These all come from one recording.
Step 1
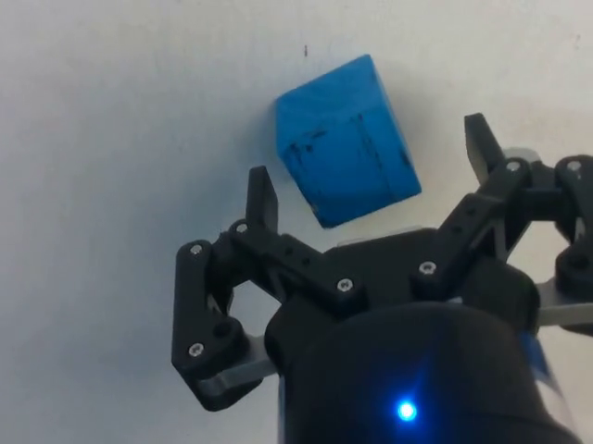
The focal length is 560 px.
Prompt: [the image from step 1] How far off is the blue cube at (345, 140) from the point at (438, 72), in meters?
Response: 0.074 metres.

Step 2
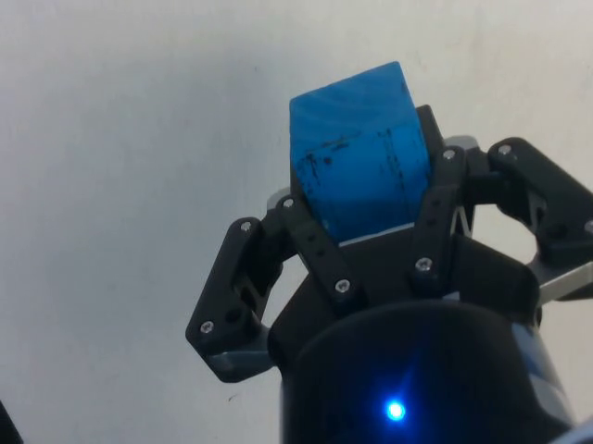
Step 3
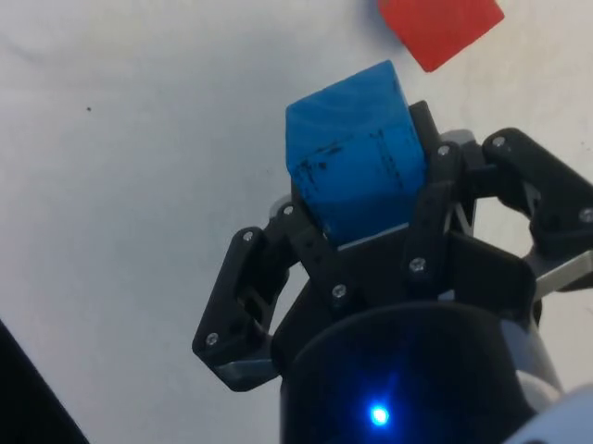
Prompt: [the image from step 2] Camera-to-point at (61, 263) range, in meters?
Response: 0.466 metres.

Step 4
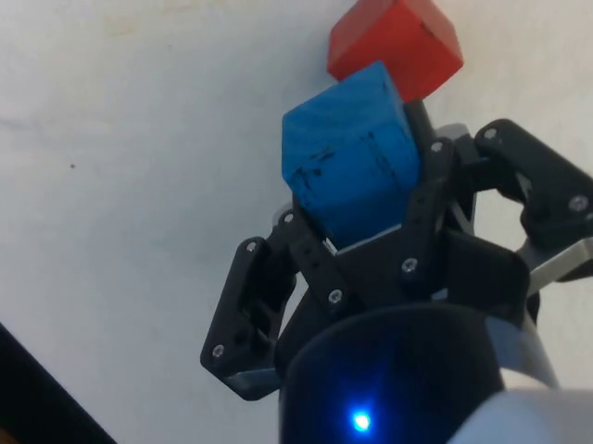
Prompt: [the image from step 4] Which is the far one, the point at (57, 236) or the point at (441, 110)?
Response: The point at (57, 236).

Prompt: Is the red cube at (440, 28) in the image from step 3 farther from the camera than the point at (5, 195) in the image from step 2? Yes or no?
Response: No.

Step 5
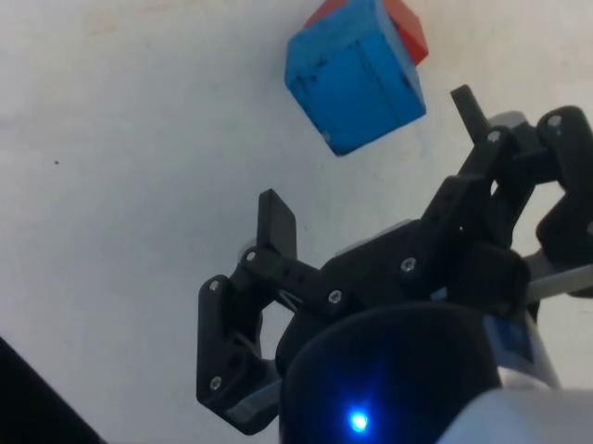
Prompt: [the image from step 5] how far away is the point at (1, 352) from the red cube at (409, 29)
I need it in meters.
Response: 0.506 metres.

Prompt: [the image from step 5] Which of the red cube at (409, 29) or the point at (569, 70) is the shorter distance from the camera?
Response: The red cube at (409, 29).

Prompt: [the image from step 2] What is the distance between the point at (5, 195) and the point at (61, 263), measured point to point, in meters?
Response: 0.071 metres.

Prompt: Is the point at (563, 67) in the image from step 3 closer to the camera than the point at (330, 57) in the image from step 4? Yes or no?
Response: No.

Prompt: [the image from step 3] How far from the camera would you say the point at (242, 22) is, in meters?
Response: 0.357 metres.

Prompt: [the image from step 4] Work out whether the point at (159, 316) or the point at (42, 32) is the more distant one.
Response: The point at (159, 316).

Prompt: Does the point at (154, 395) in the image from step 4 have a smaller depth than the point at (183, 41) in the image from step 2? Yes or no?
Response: No.

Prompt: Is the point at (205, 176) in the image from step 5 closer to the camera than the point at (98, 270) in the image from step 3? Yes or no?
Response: Yes.

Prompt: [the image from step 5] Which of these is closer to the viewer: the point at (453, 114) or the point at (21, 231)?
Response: The point at (453, 114).

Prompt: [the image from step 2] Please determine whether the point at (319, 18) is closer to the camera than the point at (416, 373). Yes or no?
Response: No.

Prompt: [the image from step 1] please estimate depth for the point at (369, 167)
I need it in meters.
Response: 0.240 metres.

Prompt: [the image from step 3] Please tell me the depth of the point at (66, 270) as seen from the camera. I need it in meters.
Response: 0.493 metres.

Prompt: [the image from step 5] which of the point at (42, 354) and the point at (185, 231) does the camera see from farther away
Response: The point at (42, 354).

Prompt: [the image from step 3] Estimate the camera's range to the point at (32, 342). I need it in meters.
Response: 0.552 metres.

